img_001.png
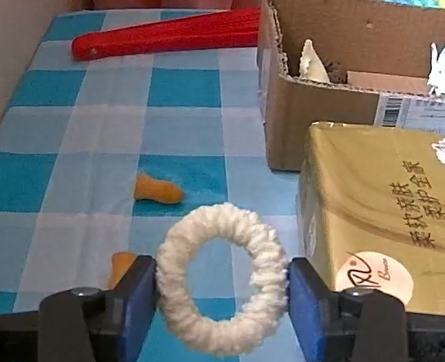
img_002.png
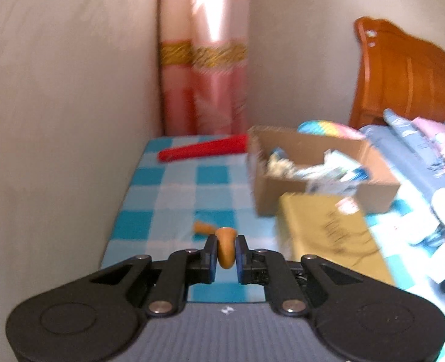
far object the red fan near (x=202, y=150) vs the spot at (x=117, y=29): red fan near (x=202, y=150)
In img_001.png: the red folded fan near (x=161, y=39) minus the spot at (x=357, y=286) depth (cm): 24.8
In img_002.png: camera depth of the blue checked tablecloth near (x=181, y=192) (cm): 33.3
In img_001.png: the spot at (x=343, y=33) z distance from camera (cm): 38.7
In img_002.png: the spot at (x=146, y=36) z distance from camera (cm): 39.1
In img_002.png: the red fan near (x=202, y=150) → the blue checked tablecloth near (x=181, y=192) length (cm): 11.5
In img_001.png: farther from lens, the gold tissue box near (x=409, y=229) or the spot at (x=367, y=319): gold tissue box near (x=409, y=229)
